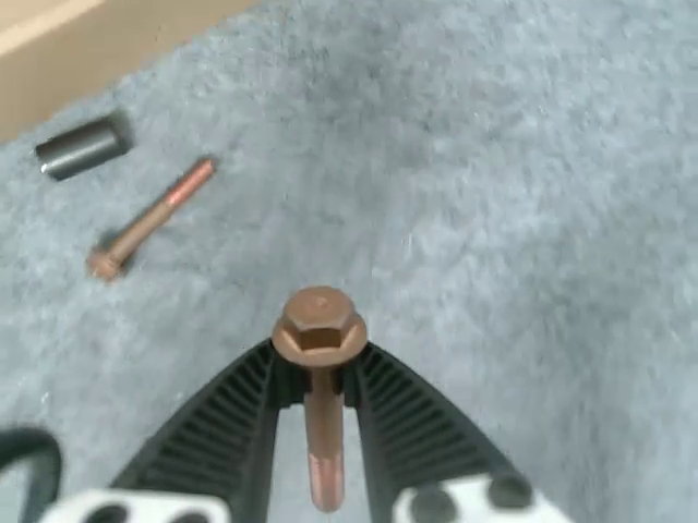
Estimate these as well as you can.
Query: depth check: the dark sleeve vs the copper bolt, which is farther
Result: the dark sleeve
